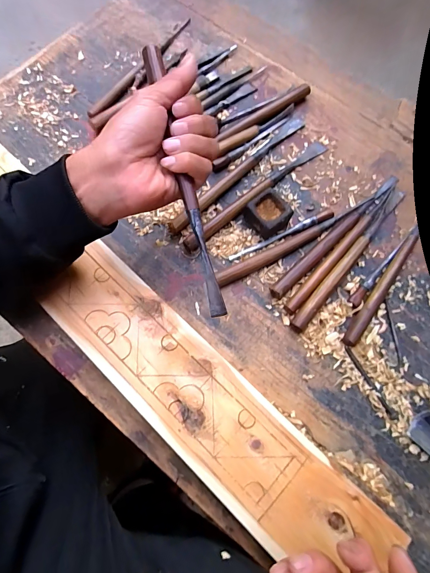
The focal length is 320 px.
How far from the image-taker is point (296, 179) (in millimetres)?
451

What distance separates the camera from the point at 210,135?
0.300 m

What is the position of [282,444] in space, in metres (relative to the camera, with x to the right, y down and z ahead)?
(0.067, 0.156, 0.319)

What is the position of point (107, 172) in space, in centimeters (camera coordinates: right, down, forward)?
(-8.7, -9.2, 26.1)

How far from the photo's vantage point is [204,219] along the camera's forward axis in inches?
16.73

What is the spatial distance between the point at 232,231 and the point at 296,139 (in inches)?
7.11

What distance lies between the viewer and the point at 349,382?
365 millimetres

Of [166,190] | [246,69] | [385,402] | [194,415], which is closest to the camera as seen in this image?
[166,190]

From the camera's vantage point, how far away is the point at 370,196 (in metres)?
0.441

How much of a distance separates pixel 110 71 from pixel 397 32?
1.303 metres

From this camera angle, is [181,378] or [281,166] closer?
[181,378]

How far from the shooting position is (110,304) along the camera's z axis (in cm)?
35.8

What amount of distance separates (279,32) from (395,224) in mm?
387

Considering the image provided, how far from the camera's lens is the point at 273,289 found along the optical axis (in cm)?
38.2

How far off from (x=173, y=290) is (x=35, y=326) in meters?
0.166

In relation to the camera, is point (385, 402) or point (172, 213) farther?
point (172, 213)

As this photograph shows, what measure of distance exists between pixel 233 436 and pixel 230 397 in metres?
0.037

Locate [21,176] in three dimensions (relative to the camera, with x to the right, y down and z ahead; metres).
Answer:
(-0.174, -0.099, 0.290)

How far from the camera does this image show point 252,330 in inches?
15.06

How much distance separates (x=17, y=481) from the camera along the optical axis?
1.121 ft

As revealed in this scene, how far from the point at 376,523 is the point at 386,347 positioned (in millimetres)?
176

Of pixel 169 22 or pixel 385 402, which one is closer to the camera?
pixel 385 402

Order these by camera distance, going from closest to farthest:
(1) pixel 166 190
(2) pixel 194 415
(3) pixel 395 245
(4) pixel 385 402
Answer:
(1) pixel 166 190, (2) pixel 194 415, (4) pixel 385 402, (3) pixel 395 245
